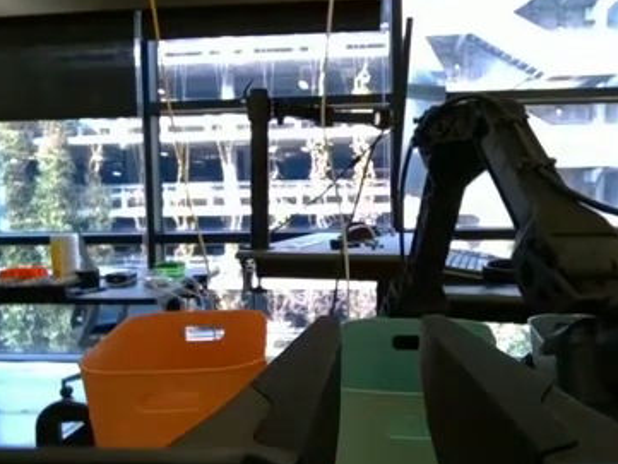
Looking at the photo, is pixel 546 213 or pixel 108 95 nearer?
pixel 546 213

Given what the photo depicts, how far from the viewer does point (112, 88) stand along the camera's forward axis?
3.232m

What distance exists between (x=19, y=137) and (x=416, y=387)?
10.786ft

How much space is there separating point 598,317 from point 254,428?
1.188 ft

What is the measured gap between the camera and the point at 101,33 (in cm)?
320.6

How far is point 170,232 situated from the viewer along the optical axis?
10.854 feet

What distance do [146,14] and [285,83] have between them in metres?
0.876

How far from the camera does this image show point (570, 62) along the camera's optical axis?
3101 mm

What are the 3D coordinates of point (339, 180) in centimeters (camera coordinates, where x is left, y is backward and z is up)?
(-16.5, -294.5, 27.1)

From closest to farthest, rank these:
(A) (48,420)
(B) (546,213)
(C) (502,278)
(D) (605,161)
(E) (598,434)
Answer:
(E) (598,434)
(B) (546,213)
(A) (48,420)
(C) (502,278)
(D) (605,161)

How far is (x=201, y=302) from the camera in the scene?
7.827 ft

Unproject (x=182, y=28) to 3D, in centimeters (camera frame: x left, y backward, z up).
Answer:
(71.8, -318.2, 115.6)

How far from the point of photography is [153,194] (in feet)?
10.714

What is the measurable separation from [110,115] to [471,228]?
216.0 cm

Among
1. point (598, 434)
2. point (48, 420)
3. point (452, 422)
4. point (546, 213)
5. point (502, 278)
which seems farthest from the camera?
point (502, 278)

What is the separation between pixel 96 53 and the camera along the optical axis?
10.566 feet

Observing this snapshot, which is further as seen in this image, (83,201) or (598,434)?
(83,201)

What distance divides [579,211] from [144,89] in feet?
10.260

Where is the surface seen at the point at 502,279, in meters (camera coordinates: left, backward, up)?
(-0.436, -1.233, -0.108)

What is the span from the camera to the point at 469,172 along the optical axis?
0.604 metres

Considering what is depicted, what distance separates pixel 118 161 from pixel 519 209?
3.127 m

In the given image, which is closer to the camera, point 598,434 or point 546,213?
point 598,434

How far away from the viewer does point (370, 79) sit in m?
3.078
